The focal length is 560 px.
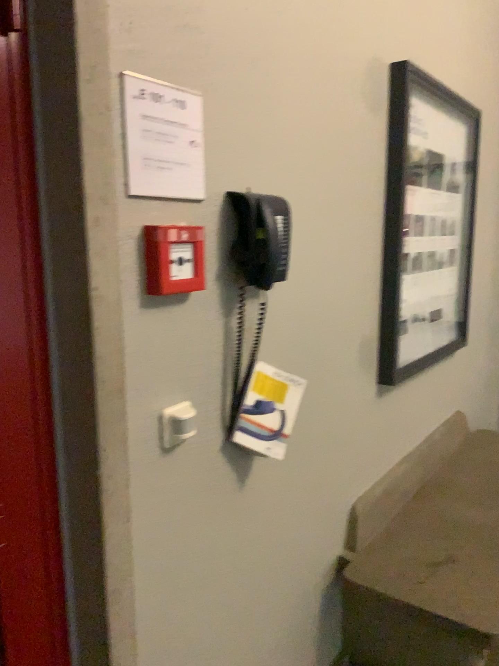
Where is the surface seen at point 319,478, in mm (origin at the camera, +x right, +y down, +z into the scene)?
(219, 470, 1711)

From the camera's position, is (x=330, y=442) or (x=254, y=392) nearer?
(x=254, y=392)

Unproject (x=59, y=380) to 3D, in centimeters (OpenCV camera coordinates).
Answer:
(-33, 10, 98)

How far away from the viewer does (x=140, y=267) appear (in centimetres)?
106

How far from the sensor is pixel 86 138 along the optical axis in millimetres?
909

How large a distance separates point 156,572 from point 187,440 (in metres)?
0.28

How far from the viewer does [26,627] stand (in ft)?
3.23

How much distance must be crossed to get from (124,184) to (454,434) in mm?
2260

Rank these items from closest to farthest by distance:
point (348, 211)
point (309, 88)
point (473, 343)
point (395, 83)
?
point (309, 88)
point (348, 211)
point (395, 83)
point (473, 343)

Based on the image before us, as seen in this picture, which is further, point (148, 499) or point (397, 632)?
point (397, 632)

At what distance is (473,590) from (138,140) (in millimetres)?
1599

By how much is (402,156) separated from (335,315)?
0.68m

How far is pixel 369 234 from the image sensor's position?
1.84m

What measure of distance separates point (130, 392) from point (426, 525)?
147 centimetres

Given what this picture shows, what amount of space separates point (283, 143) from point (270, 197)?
0.71 feet

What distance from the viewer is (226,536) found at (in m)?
1.35

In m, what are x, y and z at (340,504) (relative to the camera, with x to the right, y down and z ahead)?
(0.31, 0.60, 1.86)

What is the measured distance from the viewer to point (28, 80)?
884 millimetres

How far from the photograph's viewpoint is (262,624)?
1517 millimetres

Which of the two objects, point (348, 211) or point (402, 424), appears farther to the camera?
point (402, 424)

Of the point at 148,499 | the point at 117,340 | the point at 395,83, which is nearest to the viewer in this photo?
the point at 117,340

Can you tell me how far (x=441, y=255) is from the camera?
2355mm

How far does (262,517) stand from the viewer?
147 centimetres
